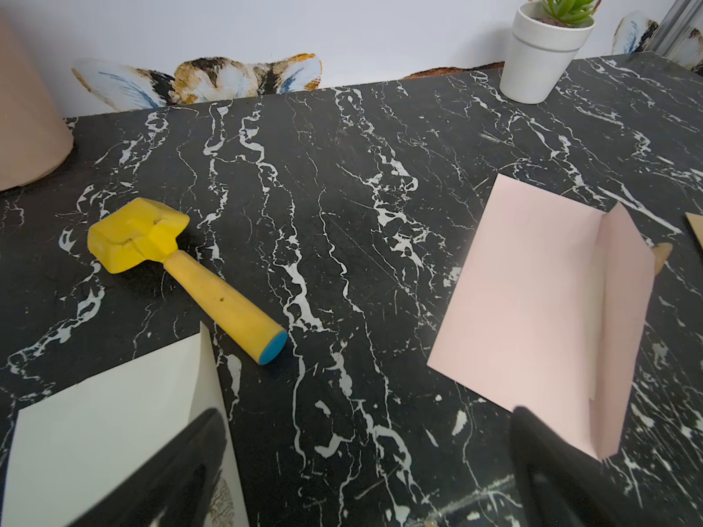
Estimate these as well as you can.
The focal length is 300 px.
<question>From the camera, how far is the spot at pixel x=449, y=84, in millimeters? No need to be exact. Number only.</question>
<answer>417</answer>
<question>From where this photo was taken, how far away is the blue-capped handle seen at x=173, y=265, in millimeters? No need to be exact. Number only.</question>
<answer>217</answer>
<question>What's the distance between the blue-capped handle seen at x=173, y=265 and the cream-white paper envelope seen at x=106, y=434, in millimeters? No need to be exact. Number only.</question>
<answer>100</answer>
<question>What's the spatial distance between the spot at pixel x=449, y=84 and the spot at pixel x=650, y=156, in millimeters? No need to be exact. Number only.</question>
<answer>263</answer>
<question>Say which is more distant from the camera: the cream-white paper envelope seen at x=106, y=434 or the spot at pixel x=538, y=228.</question>
<answer>spot at pixel x=538, y=228</answer>
<question>Would you say the spot at pixel x=432, y=434 is behind the spot at pixel x=650, y=156, depth-wise, from the camera's view?</question>
<answer>No.</answer>
<question>What depth would a depth sensor at the camera report for the spot at pixel x=419, y=304, in millimeters? No need to be exact. Number only.</question>
<answer>228</answer>
